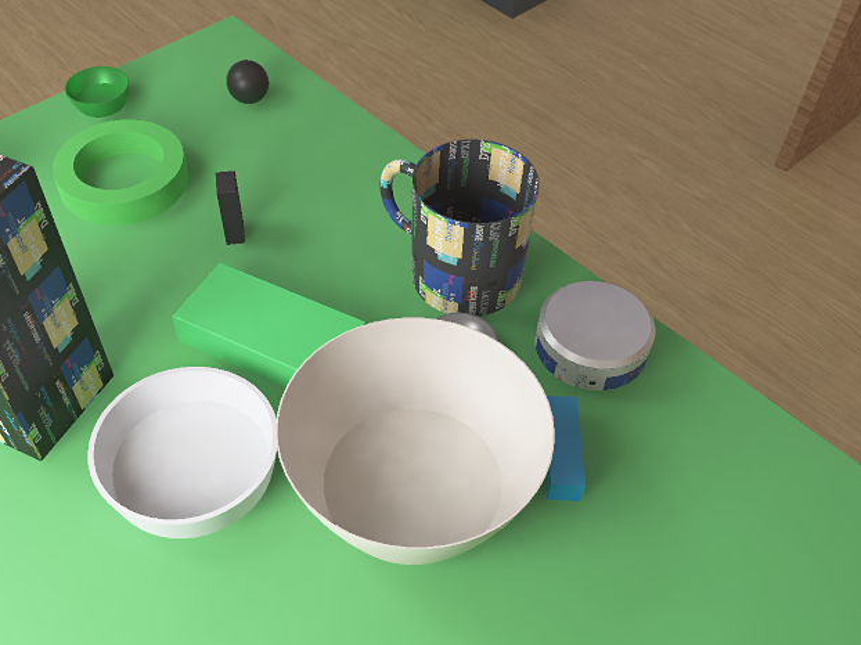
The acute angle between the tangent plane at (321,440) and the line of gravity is 22 deg.
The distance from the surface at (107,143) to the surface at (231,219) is 0.167 m.
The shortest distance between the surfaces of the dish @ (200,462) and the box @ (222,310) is 0.024 m.
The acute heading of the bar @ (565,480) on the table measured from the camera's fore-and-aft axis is 1 deg.
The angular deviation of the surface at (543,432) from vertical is 15 deg.
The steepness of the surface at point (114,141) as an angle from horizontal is 90 deg.
